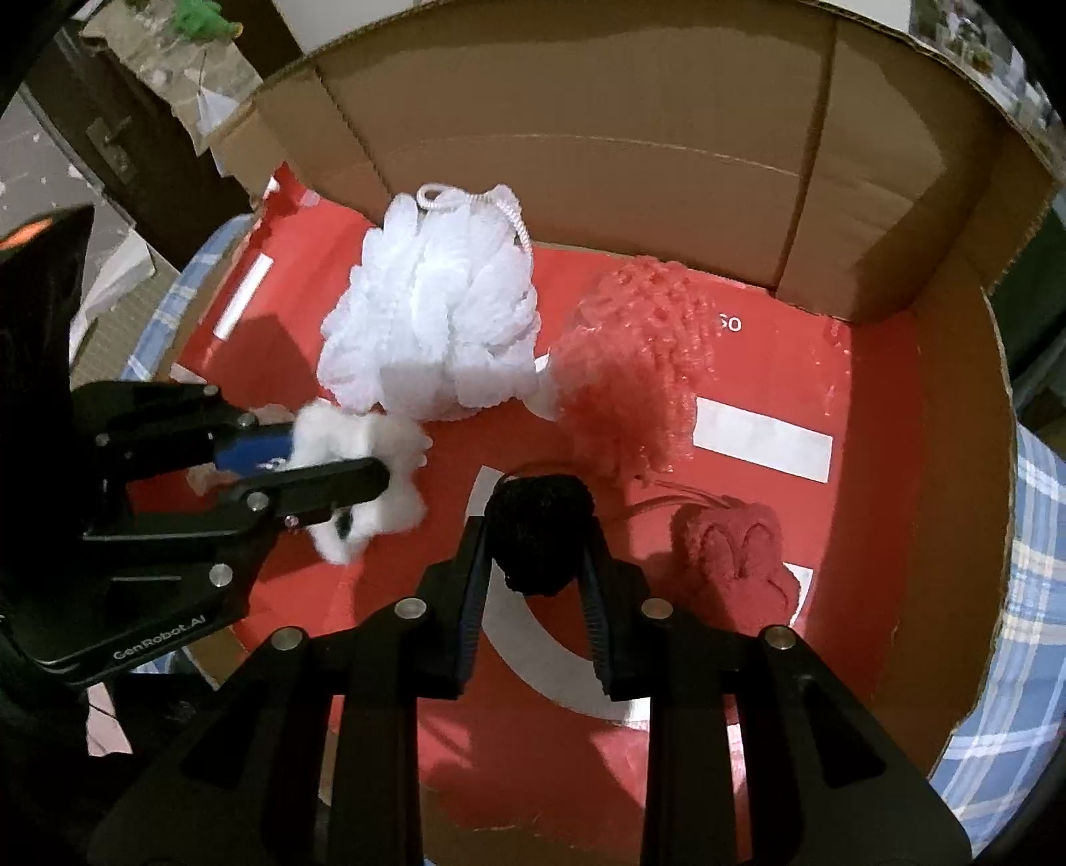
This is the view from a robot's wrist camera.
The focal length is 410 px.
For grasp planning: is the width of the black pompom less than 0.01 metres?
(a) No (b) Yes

a

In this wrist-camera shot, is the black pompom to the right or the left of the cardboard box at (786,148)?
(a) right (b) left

b

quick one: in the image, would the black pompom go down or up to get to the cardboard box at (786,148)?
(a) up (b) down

a

